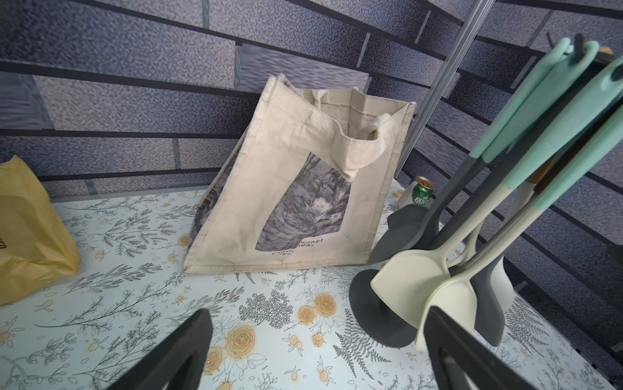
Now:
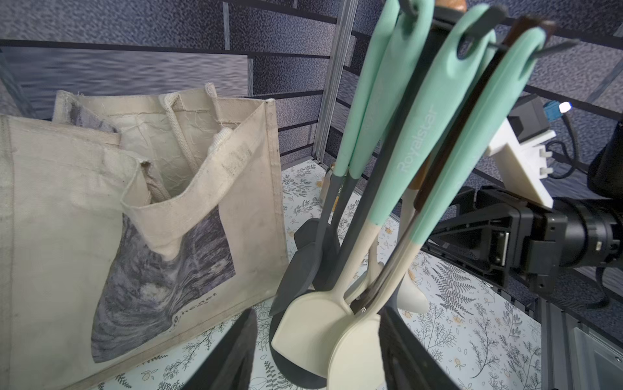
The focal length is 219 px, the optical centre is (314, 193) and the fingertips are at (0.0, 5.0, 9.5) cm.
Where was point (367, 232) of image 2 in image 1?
[496, 196]
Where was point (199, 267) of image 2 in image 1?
[327, 210]
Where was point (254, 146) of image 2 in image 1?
[396, 132]
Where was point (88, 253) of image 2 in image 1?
[276, 174]
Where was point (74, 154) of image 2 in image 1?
[295, 109]
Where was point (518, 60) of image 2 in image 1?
out of view
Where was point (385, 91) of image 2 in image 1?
[543, 96]
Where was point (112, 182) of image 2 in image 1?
[311, 131]
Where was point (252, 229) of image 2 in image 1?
[361, 200]
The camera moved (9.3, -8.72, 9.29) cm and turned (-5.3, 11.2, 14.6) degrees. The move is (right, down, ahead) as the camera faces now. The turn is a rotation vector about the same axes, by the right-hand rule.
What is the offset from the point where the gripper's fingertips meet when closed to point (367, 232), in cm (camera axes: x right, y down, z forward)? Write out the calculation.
In image 1: (496, 196)
Lens distortion: small
Corrected for the turn = (496, 196) rotated by (5.3, -11.2, -14.6) degrees = (428, 141)
Parallax in y = 141 - 232 = -91 px
Pixels from centre = 141 - 193 = -52 px
Depth = (focal length × move down - pixels from centre × move ahead) / parallax = (219 × (-8.72) - (-52) × 9.29) / (-91) = (-1909.68 - (-483.08)) / (-91) = -1426.6 / (-91) = 15.7 cm
Right of the camera ≈ 3.8 cm
Down from the camera ≈ 2.6 cm
From the fingertips = (right, down, depth) - fingertips = (3.8, 2.6, 15.7) - (0.0, 5.0, 9.5) = (3.8, -2.4, 6.2) cm
Between the fingers? no
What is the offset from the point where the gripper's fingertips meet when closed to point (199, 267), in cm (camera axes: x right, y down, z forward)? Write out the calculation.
In image 1: (327, 210)
Lens distortion: small
Corrected for the turn = (327, 210) rotated by (5.3, -11.2, -14.6) degrees = (286, 192)
Parallax in x = 286 - 199 = 87 px
Pixels from centre = 286 - 314 = -28 px
Depth = (focal length × move right - pixels from centre × move ahead) / parallax = (219 × 9.3 - (-28) × 9.29) / 87 = (2036.7 - (-260.12)) / 87 = 2296.82 / 87 = 26.4 cm
Right of the camera ≈ -14.0 cm
Down from the camera ≈ 8.3 cm
From the fingertips = (right, down, depth) - fingertips = (-14.0, 8.3, 26.4) - (0.0, 5.0, 9.5) = (-14.0, 3.3, 16.9) cm
Between the fingers? no
